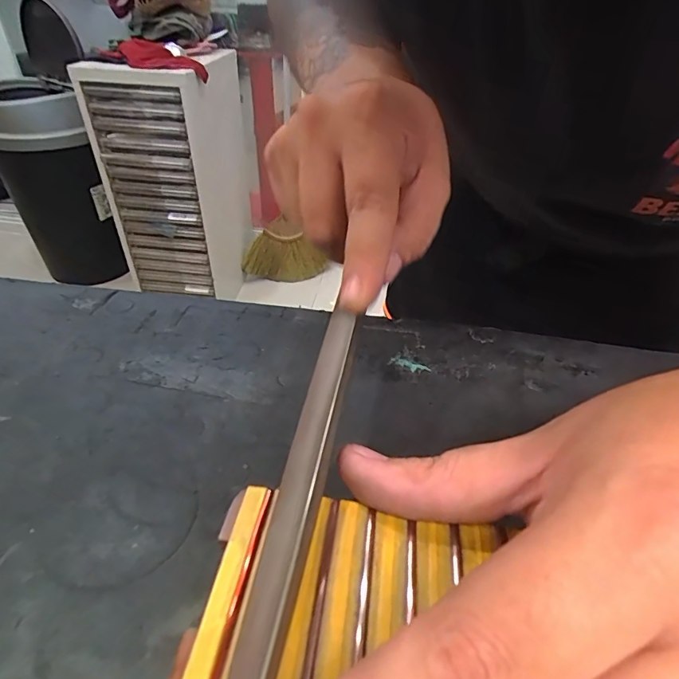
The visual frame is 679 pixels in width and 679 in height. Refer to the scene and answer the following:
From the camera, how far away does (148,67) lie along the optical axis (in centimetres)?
102.4

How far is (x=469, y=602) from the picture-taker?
0.076 metres

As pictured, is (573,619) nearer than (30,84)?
Yes

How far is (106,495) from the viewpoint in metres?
0.155

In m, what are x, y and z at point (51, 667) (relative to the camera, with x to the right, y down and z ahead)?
(-0.076, 0.087, 0.117)

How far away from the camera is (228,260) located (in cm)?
149.2

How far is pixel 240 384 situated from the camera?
0.199 meters

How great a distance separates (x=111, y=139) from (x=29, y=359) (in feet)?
3.704

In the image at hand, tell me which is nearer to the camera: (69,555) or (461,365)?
(69,555)

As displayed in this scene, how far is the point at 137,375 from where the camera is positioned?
200 millimetres

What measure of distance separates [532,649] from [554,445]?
0.054 meters

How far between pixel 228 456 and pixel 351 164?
4.95 inches

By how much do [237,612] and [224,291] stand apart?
141.8 cm

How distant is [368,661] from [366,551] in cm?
3.5

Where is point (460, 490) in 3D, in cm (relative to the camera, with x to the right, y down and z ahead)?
(3.2, 4.0, 11.7)

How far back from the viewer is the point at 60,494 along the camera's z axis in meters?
0.155

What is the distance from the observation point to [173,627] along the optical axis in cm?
12.5

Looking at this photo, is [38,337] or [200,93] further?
[200,93]

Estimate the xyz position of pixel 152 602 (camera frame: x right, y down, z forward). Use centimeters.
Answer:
(-5.5, 7.8, 13.0)

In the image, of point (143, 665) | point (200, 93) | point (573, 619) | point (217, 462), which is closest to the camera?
point (573, 619)

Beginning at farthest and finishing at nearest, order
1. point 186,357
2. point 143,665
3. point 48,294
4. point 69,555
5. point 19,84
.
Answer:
1. point 19,84
2. point 48,294
3. point 186,357
4. point 69,555
5. point 143,665

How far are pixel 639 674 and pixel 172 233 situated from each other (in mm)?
1370

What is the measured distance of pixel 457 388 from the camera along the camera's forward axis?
0.204 m
